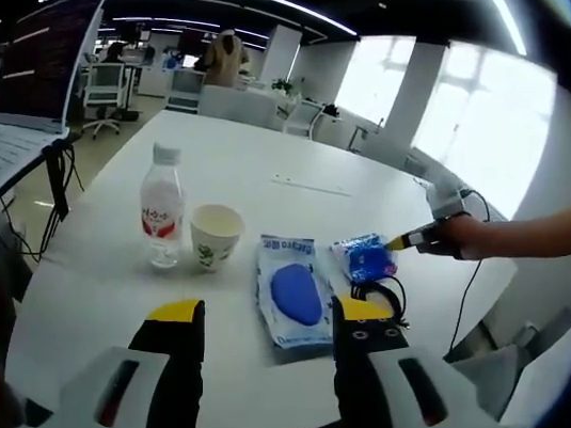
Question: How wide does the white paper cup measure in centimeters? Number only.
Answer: 6.2

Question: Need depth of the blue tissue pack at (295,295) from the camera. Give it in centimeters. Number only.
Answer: 31.1

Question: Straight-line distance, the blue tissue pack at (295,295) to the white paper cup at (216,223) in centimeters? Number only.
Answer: 15.5

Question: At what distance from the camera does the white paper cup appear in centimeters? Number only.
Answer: 31.0

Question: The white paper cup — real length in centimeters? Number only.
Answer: 9.1

